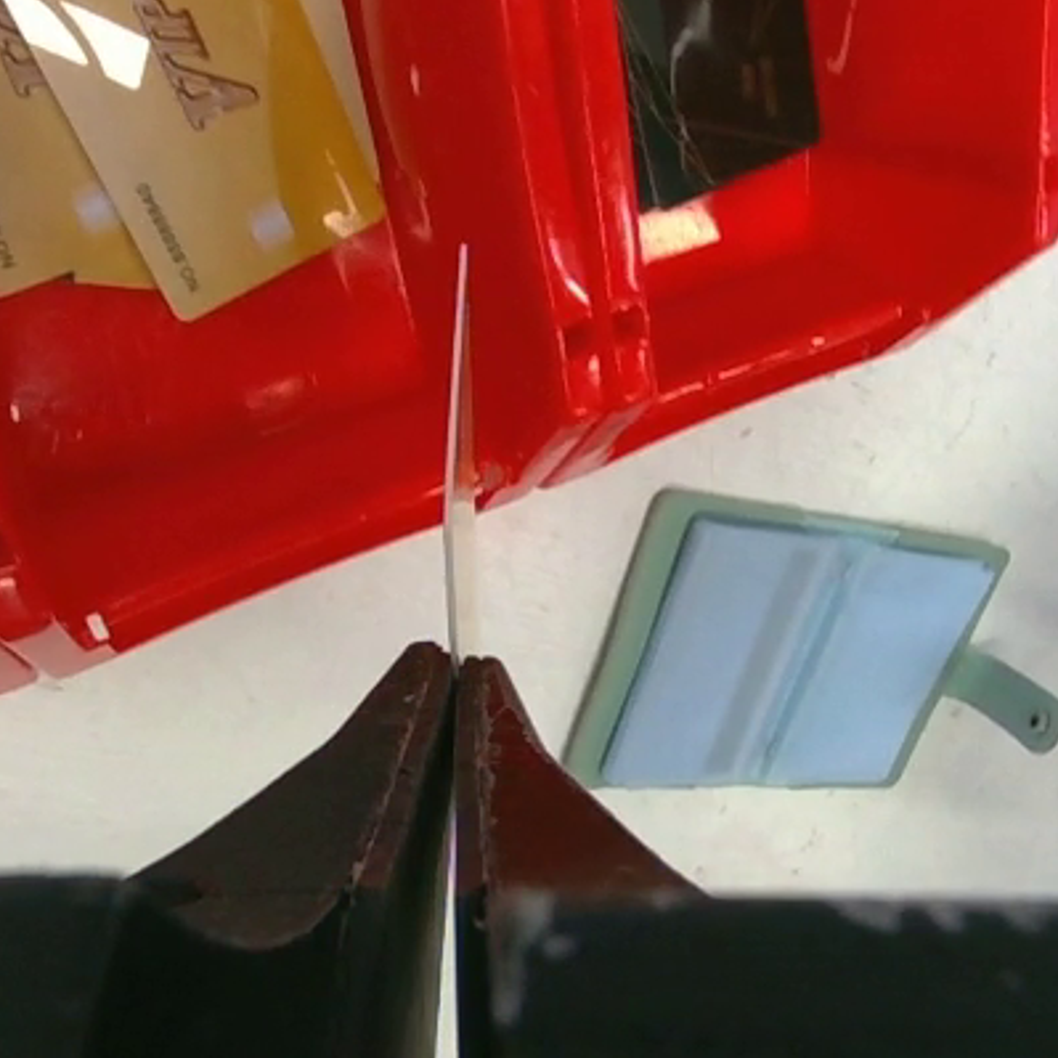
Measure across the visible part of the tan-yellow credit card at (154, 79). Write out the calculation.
Actual size ≈ 5.3 cm
Edge pixels: (73, 123), (299, 1)
Apparent size = sqrt((299 - 73)^2 + (123 - 1)^2) = 257 px
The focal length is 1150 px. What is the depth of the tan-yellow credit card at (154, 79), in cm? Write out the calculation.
Distance = focal length * actual size / apparent size = 1150 * 5.3 / 257 = 23.7 cm
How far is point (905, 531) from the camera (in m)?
0.40
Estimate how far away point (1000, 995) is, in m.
0.03
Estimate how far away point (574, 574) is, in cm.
34.4
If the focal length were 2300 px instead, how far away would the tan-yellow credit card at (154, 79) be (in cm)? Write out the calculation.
Distance = focal length * actual size / apparent size = 2300 * 5.3 / 257 = 47.4 cm
